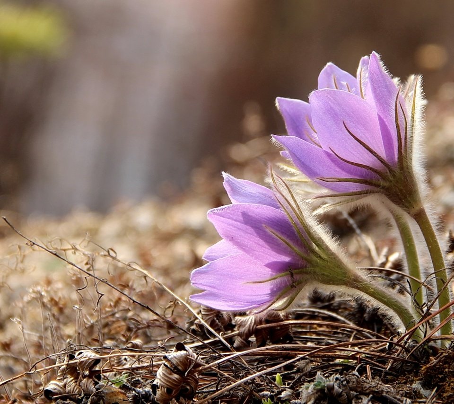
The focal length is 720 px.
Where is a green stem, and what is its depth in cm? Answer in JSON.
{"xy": [436, 265], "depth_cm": 22.0}
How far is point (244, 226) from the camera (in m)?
0.21
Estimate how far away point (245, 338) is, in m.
0.24
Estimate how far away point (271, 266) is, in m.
0.21
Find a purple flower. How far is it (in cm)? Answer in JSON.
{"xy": [277, 256], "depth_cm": 20.9}
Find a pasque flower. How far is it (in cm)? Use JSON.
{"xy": [366, 148], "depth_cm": 21.2}
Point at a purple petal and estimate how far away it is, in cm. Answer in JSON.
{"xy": [385, 105], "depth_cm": 21.2}
